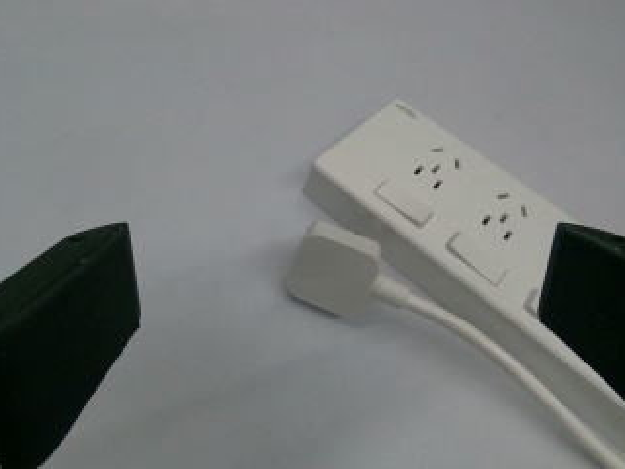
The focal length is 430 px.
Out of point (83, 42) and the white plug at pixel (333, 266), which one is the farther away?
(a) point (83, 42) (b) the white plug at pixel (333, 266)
a

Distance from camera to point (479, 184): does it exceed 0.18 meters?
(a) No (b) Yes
b

